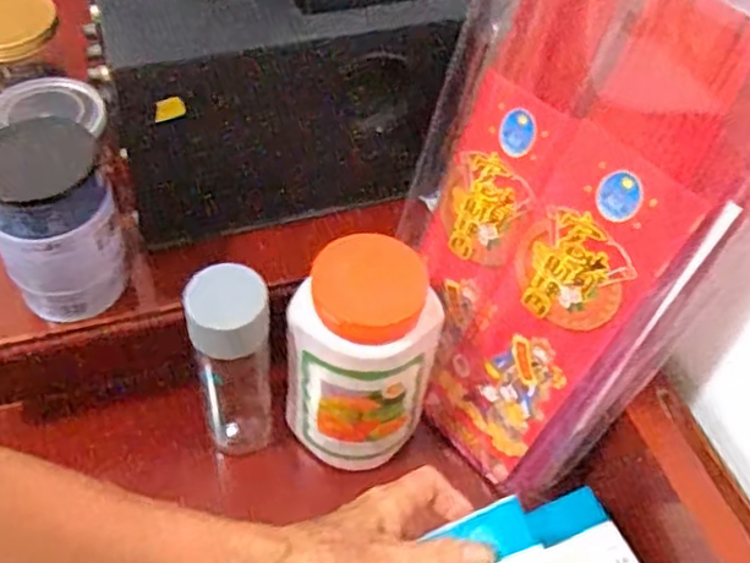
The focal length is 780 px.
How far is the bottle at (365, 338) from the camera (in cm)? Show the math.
Endpoints: (390, 236), (332, 467)
True span ≈ 17.0 cm
Apparent span = sqrt((390 - 332)^2 + (467 - 236)^2) = 238 px
Distance from the camera = focal length * true span / apparent span = 780 * 17.0 / 238 = 55.7 cm
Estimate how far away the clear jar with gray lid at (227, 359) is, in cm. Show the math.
Endpoints: (224, 263), (230, 455)
True span ≈ 14.2 cm
Apparent span = sqrt((230 - 224)^2 + (455 - 263)^2) = 192 px
Distance from the camera = focal length * true span / apparent span = 780 * 14.2 / 192 = 57.7 cm
